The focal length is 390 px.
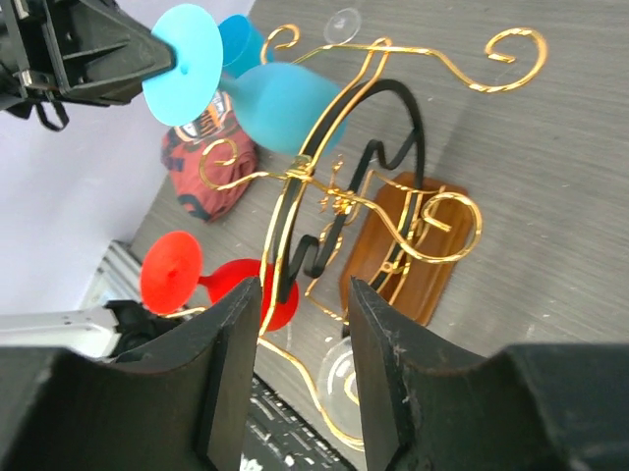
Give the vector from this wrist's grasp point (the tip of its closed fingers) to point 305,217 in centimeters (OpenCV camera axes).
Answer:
(-0.4, -5.4, 47.3)

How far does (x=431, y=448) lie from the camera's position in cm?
5.7

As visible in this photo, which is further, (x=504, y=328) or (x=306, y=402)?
(x=306, y=402)

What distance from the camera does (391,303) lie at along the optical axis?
50.8 centimetres

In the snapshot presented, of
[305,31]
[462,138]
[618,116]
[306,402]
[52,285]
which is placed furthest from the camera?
[52,285]

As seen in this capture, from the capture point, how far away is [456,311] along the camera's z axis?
478mm

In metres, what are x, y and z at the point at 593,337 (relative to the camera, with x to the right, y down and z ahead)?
(0.300, 0.103, 0.403)

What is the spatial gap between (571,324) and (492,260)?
0.345ft

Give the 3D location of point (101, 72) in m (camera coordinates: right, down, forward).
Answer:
(-0.145, -0.117, 0.267)

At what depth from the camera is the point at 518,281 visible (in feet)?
1.477

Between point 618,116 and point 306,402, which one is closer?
point 618,116

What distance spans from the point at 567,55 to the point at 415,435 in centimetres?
57.3

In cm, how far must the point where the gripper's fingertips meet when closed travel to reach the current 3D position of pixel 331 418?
13.6

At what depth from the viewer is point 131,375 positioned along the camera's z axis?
0.145ft

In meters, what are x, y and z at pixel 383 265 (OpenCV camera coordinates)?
(0.096, 0.033, 0.500)

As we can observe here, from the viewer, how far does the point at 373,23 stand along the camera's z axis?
0.631 m

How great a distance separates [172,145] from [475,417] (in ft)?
2.634

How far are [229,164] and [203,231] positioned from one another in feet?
0.493

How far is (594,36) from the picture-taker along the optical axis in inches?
18.20

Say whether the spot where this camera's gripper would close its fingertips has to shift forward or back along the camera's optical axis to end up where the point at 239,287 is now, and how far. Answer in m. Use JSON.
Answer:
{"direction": "back", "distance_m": 0.018}

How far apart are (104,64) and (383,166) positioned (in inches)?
10.38

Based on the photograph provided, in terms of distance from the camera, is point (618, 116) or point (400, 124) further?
point (400, 124)

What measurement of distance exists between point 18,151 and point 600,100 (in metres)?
0.878

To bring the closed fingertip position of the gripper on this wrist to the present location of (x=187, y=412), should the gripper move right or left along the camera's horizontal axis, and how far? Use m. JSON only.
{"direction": "left", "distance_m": 0.017}

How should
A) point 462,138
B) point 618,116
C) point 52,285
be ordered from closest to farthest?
point 618,116 → point 462,138 → point 52,285

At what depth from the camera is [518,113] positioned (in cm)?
48.8

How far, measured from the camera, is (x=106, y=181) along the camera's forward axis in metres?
0.809
